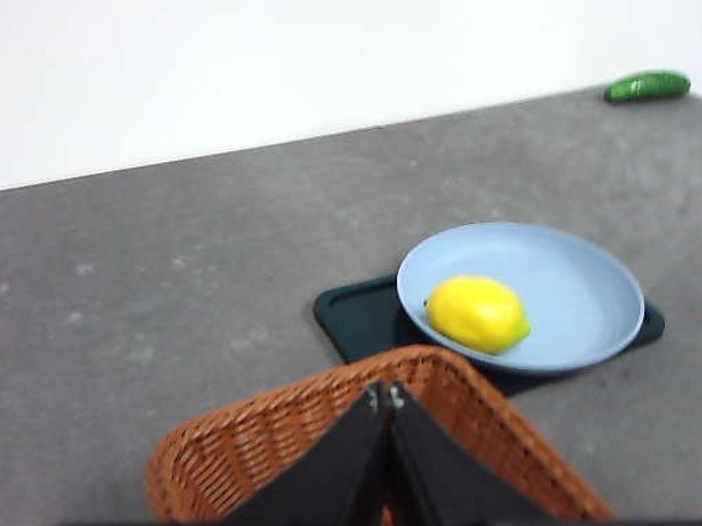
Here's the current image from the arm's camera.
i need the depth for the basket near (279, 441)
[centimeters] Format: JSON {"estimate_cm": 36.5}
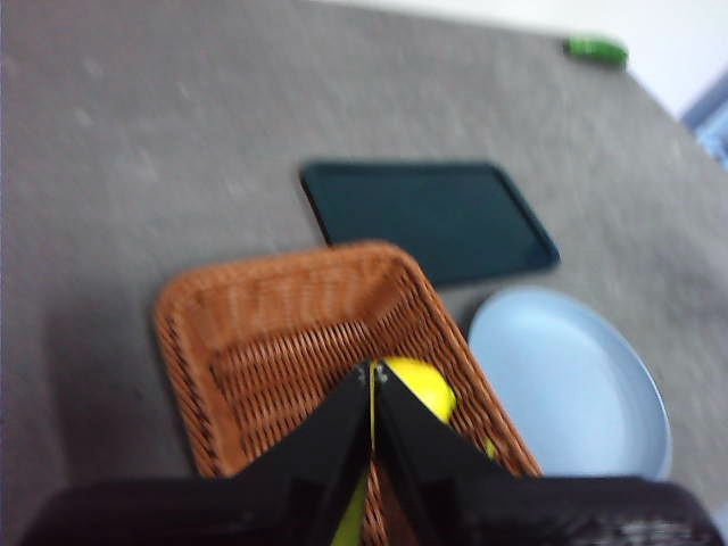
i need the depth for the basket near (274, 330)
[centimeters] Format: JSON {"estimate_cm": 38.5}
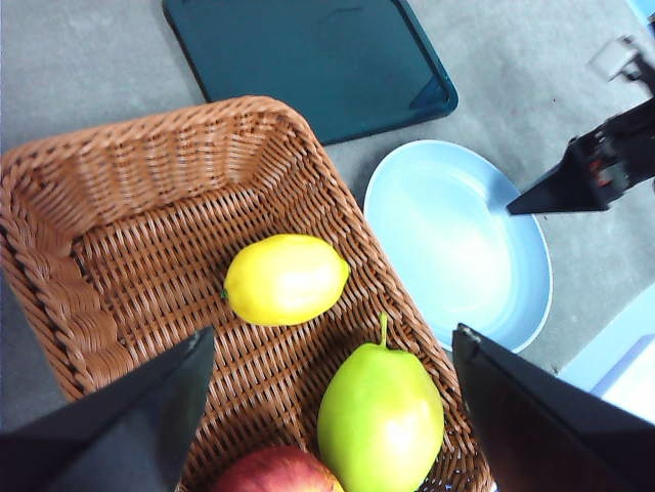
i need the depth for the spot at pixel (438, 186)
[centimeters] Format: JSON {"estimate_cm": 45.1}
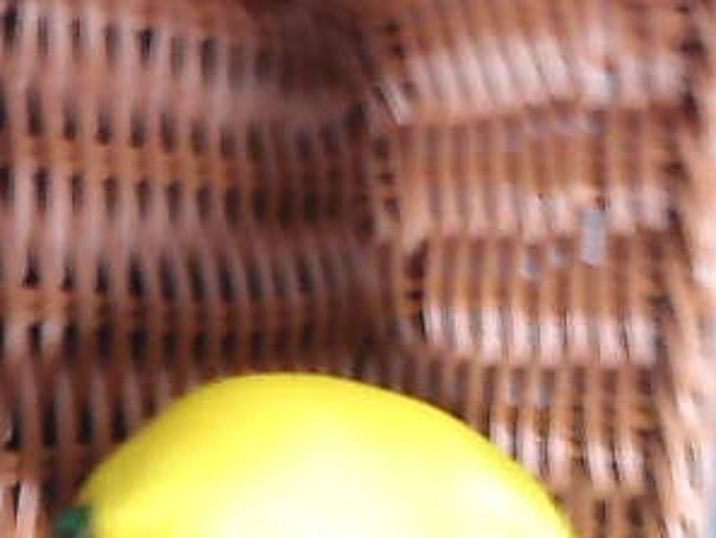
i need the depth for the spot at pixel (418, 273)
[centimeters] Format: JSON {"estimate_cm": 20.6}
